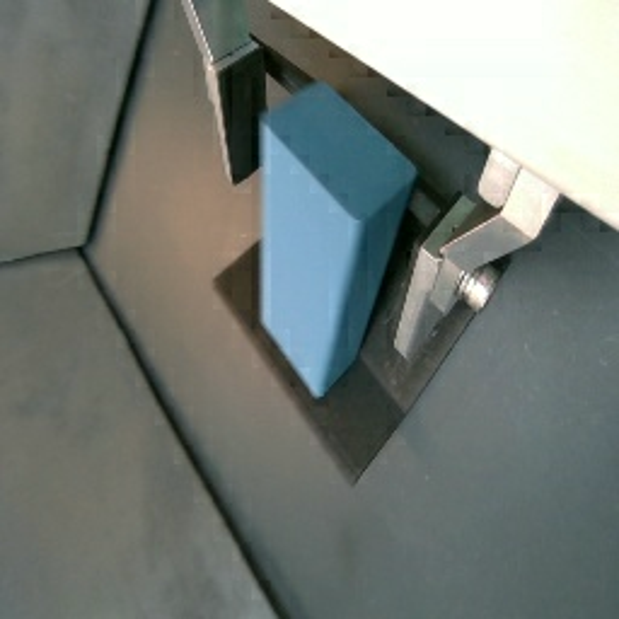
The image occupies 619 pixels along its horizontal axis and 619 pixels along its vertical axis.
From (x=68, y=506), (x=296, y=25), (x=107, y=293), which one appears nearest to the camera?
(x=296, y=25)

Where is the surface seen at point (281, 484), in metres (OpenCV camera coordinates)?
(-0.014, 0.091, 0.259)

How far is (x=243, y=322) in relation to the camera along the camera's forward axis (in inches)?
8.60

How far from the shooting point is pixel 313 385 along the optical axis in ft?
0.637

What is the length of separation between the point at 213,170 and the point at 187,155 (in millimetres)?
29

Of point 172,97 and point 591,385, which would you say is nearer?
point 591,385

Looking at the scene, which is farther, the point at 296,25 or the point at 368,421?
the point at 296,25

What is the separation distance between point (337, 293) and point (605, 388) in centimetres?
12.1

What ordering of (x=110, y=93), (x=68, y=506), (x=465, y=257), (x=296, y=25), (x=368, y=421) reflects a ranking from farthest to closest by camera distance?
1. (x=110, y=93)
2. (x=68, y=506)
3. (x=296, y=25)
4. (x=368, y=421)
5. (x=465, y=257)

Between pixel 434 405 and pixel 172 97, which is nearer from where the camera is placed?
pixel 434 405

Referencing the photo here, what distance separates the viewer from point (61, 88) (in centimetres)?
30.4

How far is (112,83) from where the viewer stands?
0.304 meters

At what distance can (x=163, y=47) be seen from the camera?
289 mm

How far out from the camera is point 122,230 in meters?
0.337

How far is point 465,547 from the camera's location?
7.69 inches

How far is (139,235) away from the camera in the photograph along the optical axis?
32.4cm

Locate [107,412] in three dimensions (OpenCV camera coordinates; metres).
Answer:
(-0.162, 0.064, 0.312)

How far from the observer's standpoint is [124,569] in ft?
0.884

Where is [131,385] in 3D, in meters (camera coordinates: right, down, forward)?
(-0.145, 0.049, 0.320)

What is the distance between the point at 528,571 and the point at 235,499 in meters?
0.191

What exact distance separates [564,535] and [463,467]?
46 millimetres

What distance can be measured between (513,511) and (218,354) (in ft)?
0.655

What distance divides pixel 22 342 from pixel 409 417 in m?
0.339
